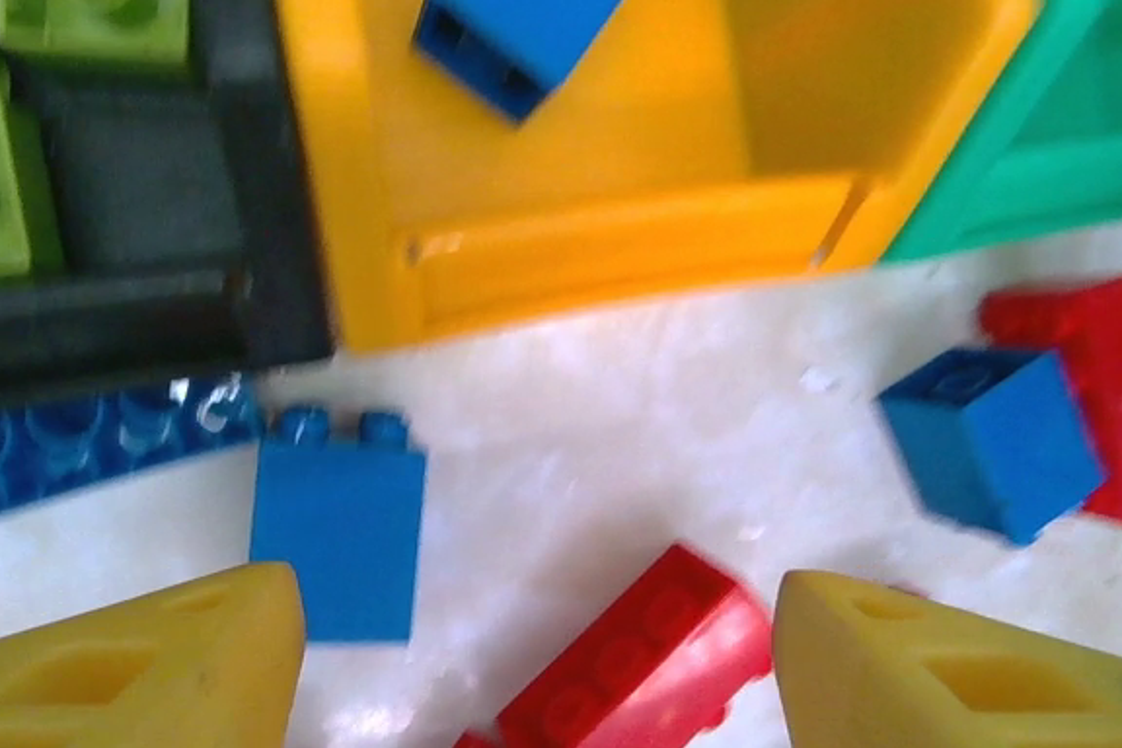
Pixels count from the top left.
For the longest reach from an image edge to the orange bin @ <824, 16>, should the arm enter from the right or left edge?
Answer:
left
Which direction, left or right, would the blue brick @ <339, 505> need to go to end up on the other side of the red curved lego @ <1084, 320> as seen by the camera?
Answer:
right
After turning the image a quarter turn counterclockwise, would the red curved lego @ <1084, 320> sit below or above the blue lego @ <517, 6>?
Answer:
above
